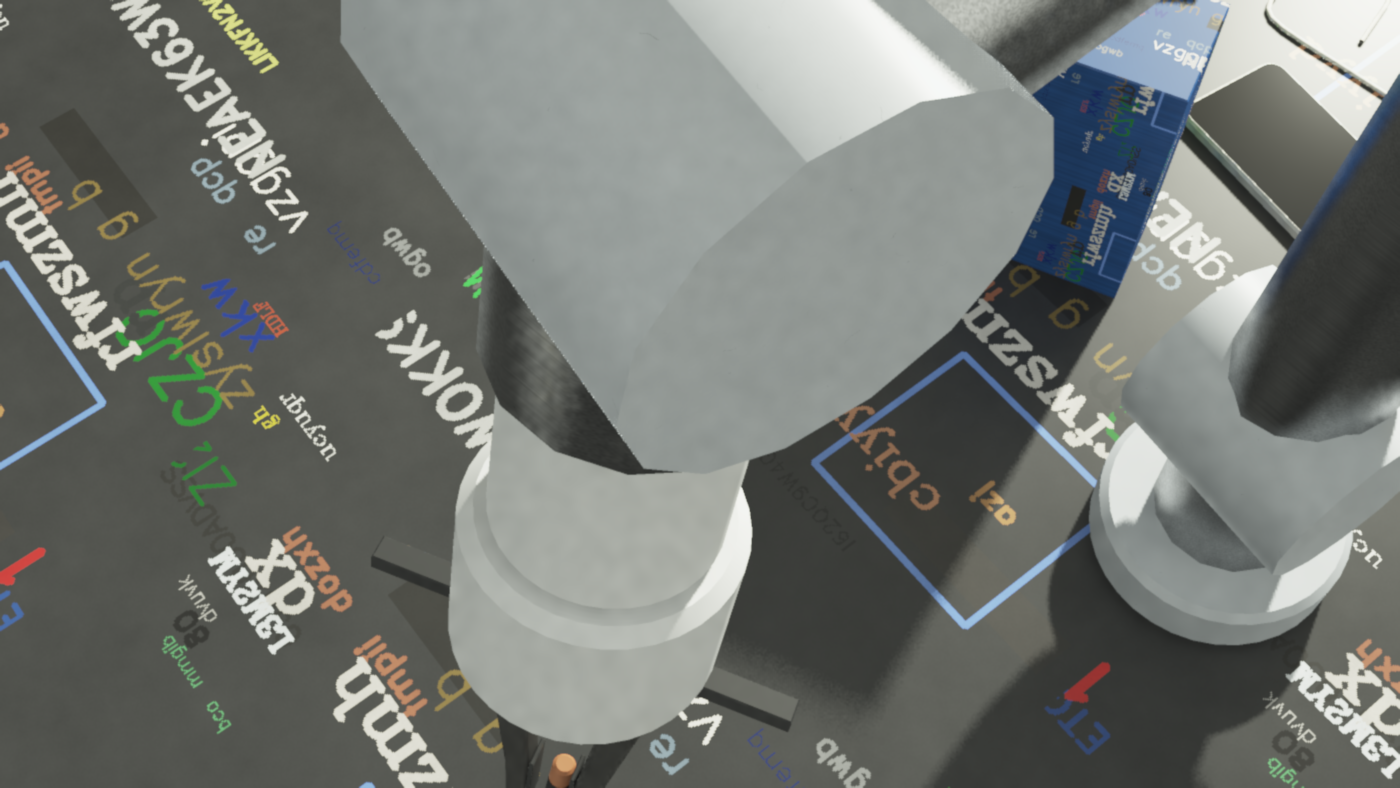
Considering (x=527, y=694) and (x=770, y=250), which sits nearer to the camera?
(x=770, y=250)

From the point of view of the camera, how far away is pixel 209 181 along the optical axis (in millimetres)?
975

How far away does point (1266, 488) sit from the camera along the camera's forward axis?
0.706 metres

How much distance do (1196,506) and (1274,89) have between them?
333 millimetres

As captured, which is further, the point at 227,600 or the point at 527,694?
the point at 227,600

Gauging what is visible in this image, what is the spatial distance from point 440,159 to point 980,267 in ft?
0.343

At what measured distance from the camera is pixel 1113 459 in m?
0.838

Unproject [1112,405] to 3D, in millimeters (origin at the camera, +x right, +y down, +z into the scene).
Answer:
(222, 6, 892)

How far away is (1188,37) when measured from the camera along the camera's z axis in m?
0.795

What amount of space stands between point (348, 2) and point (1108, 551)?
0.599 meters

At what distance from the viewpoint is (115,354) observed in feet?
3.011

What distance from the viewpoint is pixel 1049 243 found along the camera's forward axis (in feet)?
2.989

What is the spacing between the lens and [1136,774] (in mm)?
793

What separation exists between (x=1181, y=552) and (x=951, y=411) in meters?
0.146

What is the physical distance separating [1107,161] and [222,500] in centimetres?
49.0

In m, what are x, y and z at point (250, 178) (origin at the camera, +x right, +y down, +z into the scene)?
(-0.265, -0.127, 0.976)

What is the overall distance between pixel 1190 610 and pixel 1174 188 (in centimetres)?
28.0

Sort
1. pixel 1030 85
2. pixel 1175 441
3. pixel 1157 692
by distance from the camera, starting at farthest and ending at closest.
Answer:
1. pixel 1157 692
2. pixel 1175 441
3. pixel 1030 85

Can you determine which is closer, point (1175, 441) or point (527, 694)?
point (527, 694)

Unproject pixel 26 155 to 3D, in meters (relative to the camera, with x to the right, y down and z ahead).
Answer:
(-0.401, -0.142, 0.987)

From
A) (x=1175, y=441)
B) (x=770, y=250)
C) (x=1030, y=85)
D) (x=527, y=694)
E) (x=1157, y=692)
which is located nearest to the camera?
(x=770, y=250)

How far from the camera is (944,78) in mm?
265

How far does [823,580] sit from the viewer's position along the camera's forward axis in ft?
2.772
